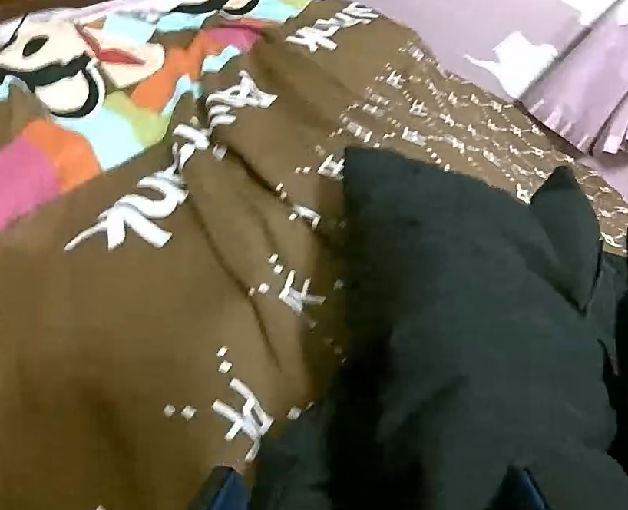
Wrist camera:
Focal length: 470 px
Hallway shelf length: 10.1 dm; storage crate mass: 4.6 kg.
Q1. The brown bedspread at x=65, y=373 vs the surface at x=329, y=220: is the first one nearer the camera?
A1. Yes.

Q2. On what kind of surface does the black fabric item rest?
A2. A patterned brown fabric

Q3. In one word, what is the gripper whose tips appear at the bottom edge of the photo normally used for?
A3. Grasping

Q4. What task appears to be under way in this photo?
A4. The gripper appears to be handling a piece of black fabric.

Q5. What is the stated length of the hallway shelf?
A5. 10.1 dm

